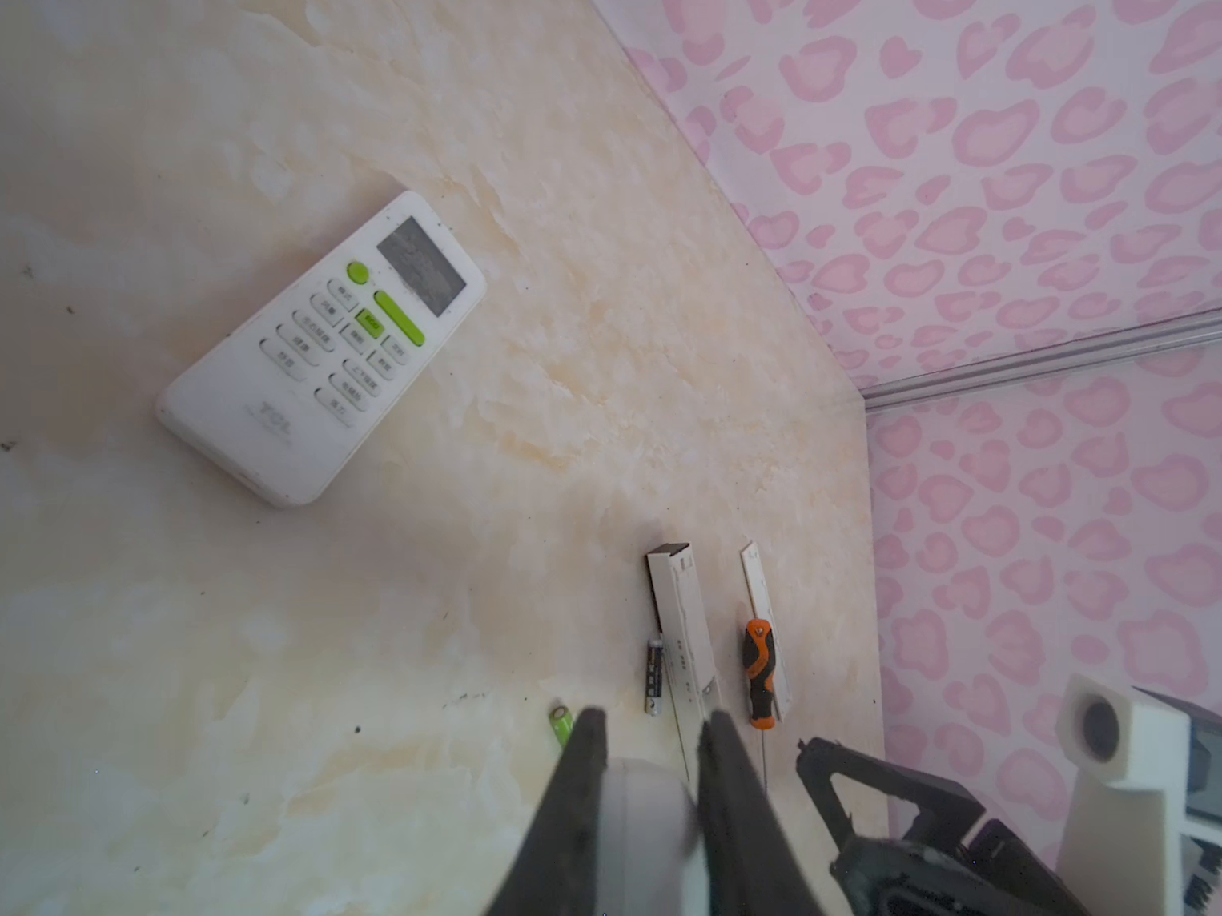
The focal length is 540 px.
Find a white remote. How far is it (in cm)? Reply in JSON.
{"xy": [279, 403], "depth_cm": 19.1}
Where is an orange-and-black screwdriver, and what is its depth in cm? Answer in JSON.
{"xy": [760, 657], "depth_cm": 44.0}
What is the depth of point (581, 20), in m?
0.411
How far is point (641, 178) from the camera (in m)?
0.444
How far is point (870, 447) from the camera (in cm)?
93.4
